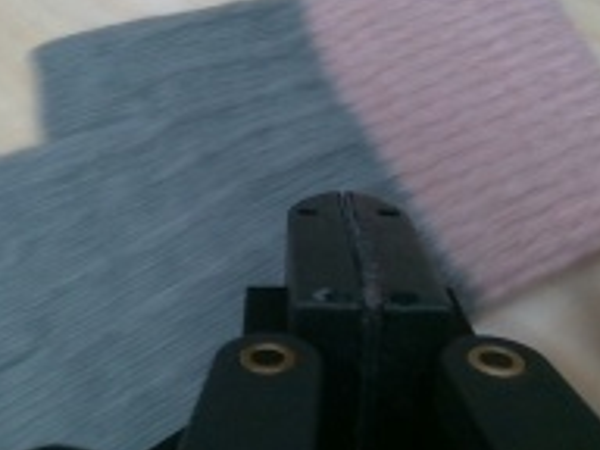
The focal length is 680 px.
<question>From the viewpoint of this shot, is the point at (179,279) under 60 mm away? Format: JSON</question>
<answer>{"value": false}</answer>
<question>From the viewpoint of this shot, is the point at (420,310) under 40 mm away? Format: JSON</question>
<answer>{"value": false}</answer>
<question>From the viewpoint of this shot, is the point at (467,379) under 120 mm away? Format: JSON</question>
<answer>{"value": true}</answer>
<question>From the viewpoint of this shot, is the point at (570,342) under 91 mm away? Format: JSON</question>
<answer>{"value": false}</answer>
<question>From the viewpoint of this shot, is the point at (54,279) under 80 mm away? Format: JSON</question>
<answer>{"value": false}</answer>
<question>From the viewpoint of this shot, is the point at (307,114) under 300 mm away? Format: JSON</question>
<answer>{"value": true}</answer>
